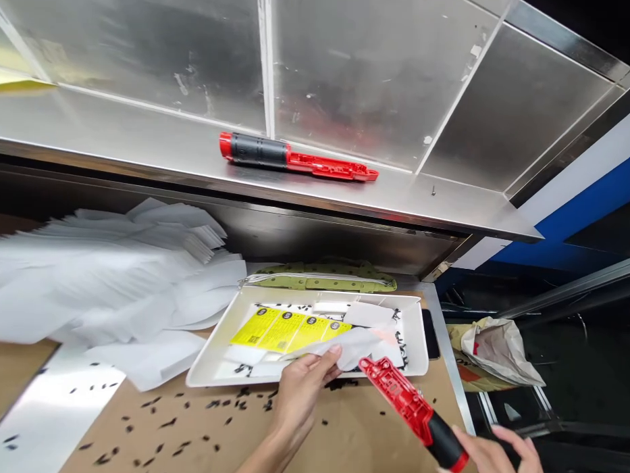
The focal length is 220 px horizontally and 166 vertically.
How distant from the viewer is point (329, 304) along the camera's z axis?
1.710 ft

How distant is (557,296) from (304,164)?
0.96 metres

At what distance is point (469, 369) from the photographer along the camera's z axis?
0.72 metres

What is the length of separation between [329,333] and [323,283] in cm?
13.9

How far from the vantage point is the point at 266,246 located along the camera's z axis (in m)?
0.62

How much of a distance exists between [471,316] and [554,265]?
822 millimetres

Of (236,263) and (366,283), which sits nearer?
(366,283)

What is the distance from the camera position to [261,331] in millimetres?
497

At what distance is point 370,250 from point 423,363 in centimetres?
35.4

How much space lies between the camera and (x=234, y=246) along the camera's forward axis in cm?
63.6

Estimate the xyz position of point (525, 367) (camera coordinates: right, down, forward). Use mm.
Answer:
(752, 660, 601)

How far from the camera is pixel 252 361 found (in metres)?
0.47

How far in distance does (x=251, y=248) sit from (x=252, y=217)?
0.453 feet

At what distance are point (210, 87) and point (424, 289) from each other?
667 mm

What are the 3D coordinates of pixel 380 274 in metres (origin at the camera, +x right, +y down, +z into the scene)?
(0.143, 0.117, 0.495)

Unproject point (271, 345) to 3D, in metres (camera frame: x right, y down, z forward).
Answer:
(-0.074, 0.270, 0.475)

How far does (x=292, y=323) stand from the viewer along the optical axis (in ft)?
1.64

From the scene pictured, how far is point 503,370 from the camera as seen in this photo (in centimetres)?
55.3

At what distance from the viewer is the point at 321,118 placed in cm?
30.3
